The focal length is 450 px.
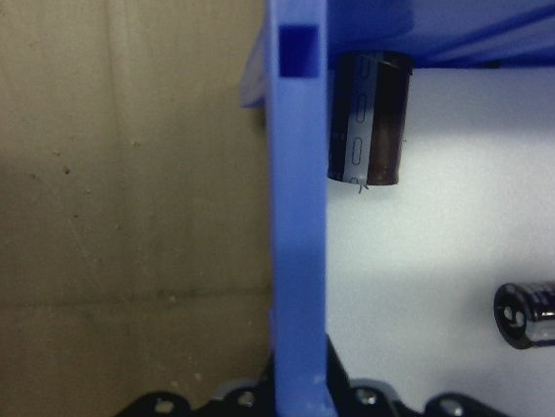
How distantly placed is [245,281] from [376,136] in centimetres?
10.7

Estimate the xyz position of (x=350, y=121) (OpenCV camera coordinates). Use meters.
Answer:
(0.035, -0.042, 0.219)

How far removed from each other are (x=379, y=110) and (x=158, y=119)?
114 mm

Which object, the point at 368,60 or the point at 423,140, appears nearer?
the point at 368,60

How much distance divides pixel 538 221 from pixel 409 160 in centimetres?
8.7

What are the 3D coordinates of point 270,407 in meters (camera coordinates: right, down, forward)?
(-0.002, 0.048, 0.111)

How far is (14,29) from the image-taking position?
8.83 inches

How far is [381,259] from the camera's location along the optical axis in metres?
0.263

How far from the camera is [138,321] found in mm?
256

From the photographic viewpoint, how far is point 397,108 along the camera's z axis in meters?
0.216

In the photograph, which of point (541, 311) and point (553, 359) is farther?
point (553, 359)

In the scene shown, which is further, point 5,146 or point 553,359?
point 553,359

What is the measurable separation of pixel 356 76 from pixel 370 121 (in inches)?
0.87

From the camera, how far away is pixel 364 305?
0.873 feet

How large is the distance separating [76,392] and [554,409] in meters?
0.293

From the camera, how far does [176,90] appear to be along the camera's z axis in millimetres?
235

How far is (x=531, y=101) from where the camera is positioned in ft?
0.837

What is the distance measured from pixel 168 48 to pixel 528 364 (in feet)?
0.925

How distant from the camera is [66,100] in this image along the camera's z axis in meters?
0.232

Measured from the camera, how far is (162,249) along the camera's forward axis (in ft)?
0.820

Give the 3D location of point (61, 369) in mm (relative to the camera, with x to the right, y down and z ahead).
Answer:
(-123, 92, 258)
